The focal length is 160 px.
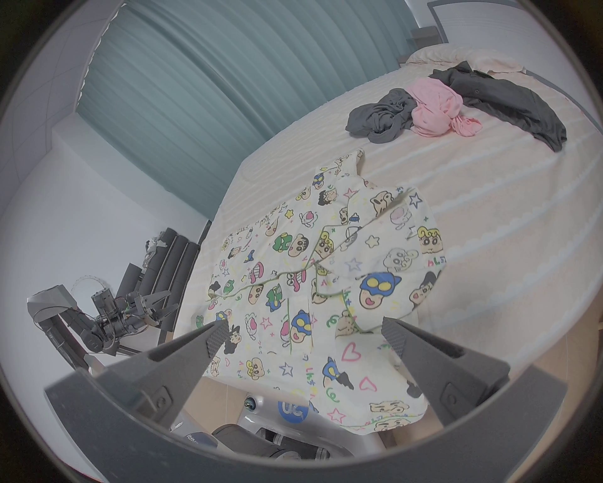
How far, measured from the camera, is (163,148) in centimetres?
136.6

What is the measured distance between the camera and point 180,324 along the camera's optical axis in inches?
20.11

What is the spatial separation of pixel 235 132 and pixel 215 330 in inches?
72.13

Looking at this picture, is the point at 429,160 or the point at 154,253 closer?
the point at 429,160

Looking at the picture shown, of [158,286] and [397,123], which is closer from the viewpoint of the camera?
[397,123]

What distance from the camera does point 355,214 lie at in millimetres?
286

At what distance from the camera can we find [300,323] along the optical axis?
0.24 m

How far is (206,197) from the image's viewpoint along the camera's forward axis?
2065 millimetres

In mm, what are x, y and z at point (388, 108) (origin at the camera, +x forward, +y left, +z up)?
(324, -231, 352)

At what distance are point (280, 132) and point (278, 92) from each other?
1.416 ft

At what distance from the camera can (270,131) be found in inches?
54.59

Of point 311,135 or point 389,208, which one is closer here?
point 389,208

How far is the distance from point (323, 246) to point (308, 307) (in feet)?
0.36

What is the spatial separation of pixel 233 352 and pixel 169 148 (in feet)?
7.17

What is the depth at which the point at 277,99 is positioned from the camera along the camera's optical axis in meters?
1.14

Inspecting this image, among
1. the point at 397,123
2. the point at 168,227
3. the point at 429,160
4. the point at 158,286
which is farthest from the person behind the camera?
the point at 168,227

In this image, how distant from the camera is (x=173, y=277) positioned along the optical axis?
1648 millimetres

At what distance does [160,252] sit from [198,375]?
227.0cm

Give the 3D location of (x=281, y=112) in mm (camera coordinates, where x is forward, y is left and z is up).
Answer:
(1236, 174, 1171)

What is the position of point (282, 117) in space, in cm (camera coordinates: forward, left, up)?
(127.5, 17.4, 114.3)

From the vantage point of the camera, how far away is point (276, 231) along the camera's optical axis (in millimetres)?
412

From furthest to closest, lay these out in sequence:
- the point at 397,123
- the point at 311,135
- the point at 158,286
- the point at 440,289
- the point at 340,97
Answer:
the point at 158,286 > the point at 340,97 > the point at 311,135 > the point at 397,123 > the point at 440,289

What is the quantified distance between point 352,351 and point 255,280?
26.0cm
